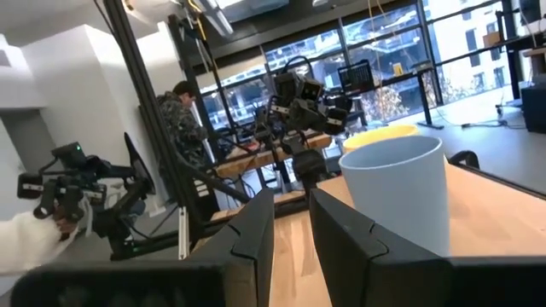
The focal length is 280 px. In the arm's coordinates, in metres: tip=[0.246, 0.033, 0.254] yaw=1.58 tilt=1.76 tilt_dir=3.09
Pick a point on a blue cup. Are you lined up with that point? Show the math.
Blue cup: at (397, 192)
Spot straight below the gripper: below the picture
Error right in the picture ≈ 0.066 m
Error up in the picture ≈ 0.080 m
Picture right, in the arm's axes = (cos(yaw), sin(yaw)) = (cos(1.58), sin(1.58)) = (-0.009, 1.000)
Picture up, in the arm's axes = (-sin(yaw), cos(yaw)) = (-1.000, -0.009)
Move = error right × picture right + error up × picture up = 0.066 × (-0.009, 1.000) + 0.080 × (-1.000, -0.009) = (-0.081, 0.065) m
Goal = tip + move = (0.246, 0.033) + (-0.081, 0.065) = (0.165, 0.098) m
Length of the move = √((-0.081)² + 0.065²) = 0.104 m
Lined up (within 0.02 m)? 0.104 ≥ 0.02, so no
